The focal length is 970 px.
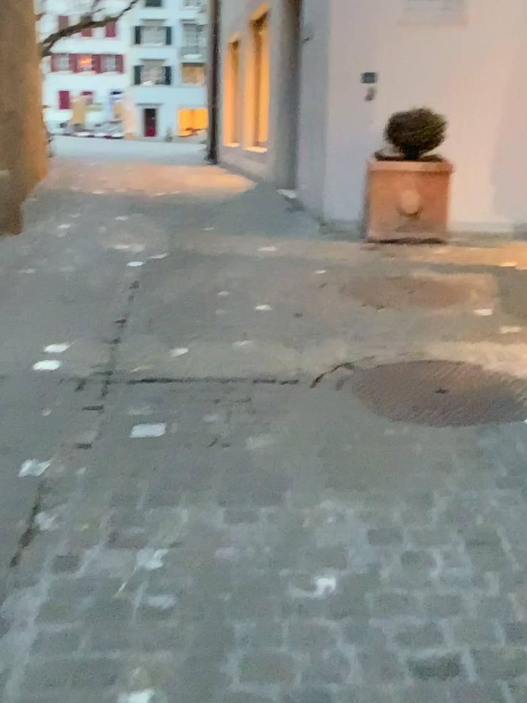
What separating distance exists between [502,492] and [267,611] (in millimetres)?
881

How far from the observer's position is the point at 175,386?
353 cm

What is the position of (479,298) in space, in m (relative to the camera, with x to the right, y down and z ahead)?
(1.05, -0.26, 4.82)

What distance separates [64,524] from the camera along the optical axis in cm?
254

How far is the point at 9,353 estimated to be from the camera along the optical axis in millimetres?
3807

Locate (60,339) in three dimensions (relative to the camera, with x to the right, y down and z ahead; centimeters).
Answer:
(-85, -5, 404)

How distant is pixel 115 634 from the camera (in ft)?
6.82

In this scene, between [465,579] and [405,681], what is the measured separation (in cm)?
41

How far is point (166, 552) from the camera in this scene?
241 cm

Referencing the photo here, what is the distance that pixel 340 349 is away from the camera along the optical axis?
396 cm

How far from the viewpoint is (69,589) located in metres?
2.25

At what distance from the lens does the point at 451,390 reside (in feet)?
11.5

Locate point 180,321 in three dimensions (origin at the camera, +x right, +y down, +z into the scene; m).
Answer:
(-0.37, -0.13, 4.32)

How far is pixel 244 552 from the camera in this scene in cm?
241
